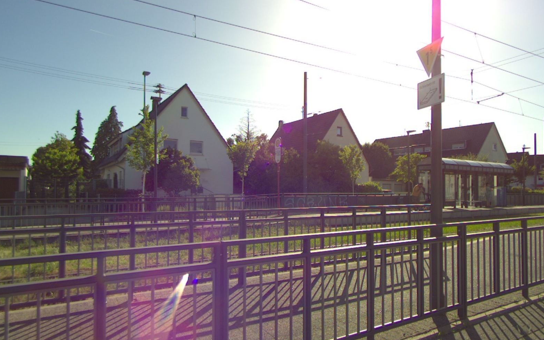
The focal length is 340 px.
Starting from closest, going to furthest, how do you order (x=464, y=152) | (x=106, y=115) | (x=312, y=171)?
(x=312, y=171)
(x=106, y=115)
(x=464, y=152)

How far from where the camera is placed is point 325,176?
32.5 metres

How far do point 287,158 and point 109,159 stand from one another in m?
15.3

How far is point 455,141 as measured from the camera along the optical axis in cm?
5732

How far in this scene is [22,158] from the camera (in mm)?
30069

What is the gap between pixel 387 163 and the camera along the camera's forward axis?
2510 inches

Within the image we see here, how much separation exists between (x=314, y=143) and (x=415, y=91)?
107ft

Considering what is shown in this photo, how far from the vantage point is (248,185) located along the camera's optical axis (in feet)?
115

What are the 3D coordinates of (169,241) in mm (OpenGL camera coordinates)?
(-2768, -1838, -8975)

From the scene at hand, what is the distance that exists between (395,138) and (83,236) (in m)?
67.5

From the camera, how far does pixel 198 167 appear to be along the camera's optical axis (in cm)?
2913

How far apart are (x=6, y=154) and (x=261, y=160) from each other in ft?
75.0

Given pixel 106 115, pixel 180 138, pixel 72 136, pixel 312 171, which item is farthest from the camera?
pixel 72 136

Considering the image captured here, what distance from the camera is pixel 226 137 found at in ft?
116

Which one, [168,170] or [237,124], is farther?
[237,124]

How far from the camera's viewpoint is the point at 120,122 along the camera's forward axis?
169 feet

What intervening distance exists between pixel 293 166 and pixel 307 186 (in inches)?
120

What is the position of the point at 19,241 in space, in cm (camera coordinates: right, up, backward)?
(-638, -174, -824)

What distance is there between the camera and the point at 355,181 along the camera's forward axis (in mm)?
32079

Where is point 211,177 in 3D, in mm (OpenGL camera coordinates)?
(-5339, -649, -29806)

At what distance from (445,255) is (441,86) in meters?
4.16

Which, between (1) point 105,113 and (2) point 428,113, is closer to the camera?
(2) point 428,113

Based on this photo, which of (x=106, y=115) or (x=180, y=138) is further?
(x=106, y=115)
